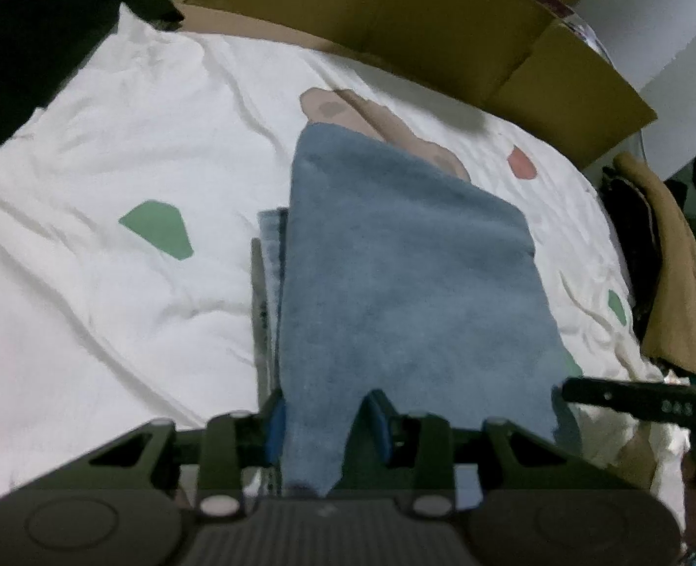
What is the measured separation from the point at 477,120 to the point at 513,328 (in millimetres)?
349

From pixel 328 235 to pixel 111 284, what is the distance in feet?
0.456

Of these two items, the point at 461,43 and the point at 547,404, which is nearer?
the point at 547,404

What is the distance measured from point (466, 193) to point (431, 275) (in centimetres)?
7.8

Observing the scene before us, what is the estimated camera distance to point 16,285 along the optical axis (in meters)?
0.159

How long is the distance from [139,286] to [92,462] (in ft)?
0.518

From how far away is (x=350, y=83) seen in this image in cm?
36.2

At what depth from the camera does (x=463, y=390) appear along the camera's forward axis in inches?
7.47

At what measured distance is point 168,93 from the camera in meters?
0.269

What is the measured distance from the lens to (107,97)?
237mm

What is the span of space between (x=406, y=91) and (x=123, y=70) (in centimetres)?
32.6

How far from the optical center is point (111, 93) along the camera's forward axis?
240mm

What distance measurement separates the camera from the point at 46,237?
0.595 feet

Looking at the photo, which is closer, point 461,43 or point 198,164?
point 198,164

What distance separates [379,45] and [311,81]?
0.620 feet

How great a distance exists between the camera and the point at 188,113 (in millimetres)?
268

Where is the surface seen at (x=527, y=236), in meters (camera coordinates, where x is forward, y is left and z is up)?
(0.277, -0.149, 0.041)

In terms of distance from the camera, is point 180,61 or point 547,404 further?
point 180,61

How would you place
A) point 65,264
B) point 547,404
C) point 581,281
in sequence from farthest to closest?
point 581,281
point 547,404
point 65,264

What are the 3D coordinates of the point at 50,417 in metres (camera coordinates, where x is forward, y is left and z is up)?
(0.145, 0.169, -0.072)

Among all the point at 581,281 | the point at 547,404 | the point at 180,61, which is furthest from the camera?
the point at 581,281

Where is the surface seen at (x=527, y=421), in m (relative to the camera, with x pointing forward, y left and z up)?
(0.207, -0.120, -0.088)

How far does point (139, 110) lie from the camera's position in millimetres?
248
